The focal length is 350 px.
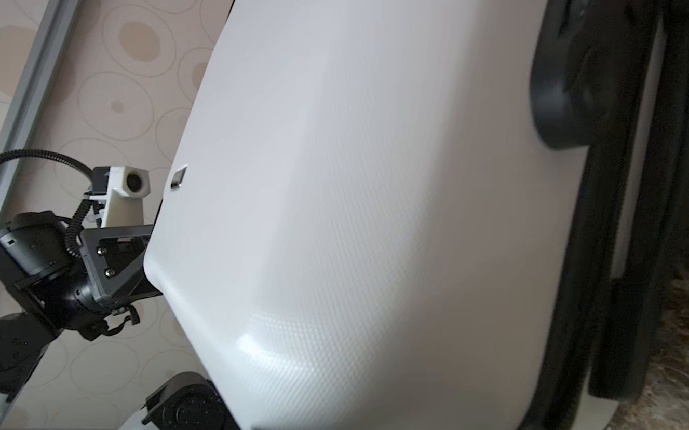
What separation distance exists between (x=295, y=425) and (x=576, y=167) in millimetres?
98

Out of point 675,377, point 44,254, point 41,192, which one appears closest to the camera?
point 675,377

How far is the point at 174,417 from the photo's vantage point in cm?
44.9

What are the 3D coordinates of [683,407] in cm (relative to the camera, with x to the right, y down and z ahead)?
(17.1, 9.0, 14.7)

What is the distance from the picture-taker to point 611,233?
9.4 cm

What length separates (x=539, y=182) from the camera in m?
0.085

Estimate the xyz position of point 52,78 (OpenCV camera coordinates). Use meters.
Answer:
(-0.458, -0.198, 0.647)

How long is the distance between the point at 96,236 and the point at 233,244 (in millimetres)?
321

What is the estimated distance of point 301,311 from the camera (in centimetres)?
8.2

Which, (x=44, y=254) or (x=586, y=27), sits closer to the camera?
(x=586, y=27)

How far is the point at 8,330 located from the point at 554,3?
20.07 inches

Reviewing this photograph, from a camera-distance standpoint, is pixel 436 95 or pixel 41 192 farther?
pixel 41 192

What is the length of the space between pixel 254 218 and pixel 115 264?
12.86 inches

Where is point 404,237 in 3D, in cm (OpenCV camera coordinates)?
(1.3, 0.5, 7.4)

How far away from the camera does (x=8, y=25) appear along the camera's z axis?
634 mm

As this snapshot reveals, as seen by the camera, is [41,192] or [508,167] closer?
[508,167]

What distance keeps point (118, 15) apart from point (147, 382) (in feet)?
2.094

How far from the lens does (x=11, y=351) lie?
15.07 inches

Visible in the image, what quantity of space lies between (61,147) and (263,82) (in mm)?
686

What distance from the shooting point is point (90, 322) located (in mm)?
429

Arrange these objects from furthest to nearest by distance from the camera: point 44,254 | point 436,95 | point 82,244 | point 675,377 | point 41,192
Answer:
point 41,192 > point 44,254 > point 82,244 > point 675,377 > point 436,95

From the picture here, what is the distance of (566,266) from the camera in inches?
3.56

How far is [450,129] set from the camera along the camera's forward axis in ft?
0.252
